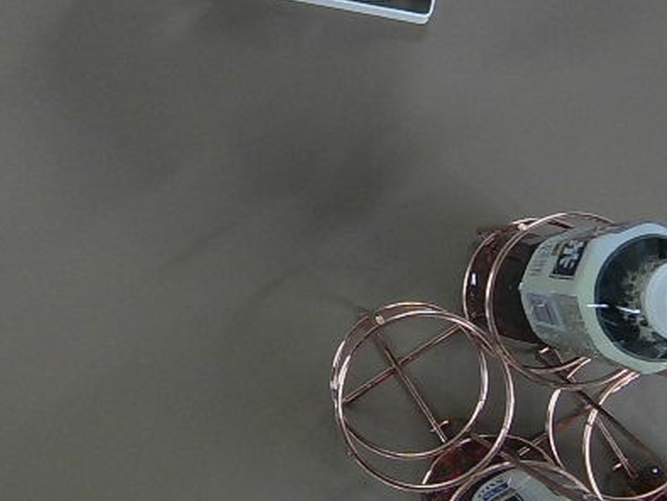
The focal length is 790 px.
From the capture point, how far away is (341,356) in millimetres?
493

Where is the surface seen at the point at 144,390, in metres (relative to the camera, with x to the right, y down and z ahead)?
(-0.116, 0.086, 0.491)

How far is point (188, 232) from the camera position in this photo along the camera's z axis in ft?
1.613

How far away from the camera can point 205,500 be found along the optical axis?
0.492 metres

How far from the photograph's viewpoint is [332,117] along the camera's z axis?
19.47 inches

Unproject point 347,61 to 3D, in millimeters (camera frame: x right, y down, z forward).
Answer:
(9, -119, 495)

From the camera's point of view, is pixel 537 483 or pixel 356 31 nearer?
pixel 537 483

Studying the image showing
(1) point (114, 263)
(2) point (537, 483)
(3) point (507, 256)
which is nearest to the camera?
(2) point (537, 483)

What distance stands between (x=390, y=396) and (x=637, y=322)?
0.684ft

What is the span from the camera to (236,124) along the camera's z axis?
0.493 metres

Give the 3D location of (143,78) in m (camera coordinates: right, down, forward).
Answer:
(-0.118, -0.107, 0.491)

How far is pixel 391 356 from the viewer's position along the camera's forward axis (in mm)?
495

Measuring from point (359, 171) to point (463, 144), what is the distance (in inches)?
2.68

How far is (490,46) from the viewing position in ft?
1.632

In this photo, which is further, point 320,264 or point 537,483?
point 320,264

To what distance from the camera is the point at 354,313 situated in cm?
49.5

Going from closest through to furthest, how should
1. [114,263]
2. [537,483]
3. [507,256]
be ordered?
[537,483] < [507,256] < [114,263]

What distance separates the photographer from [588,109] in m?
0.499

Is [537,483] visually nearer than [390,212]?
Yes

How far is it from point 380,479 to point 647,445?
0.176m

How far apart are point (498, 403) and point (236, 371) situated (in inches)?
6.57

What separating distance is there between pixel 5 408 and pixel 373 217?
253mm

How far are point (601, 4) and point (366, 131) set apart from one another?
17.4 centimetres
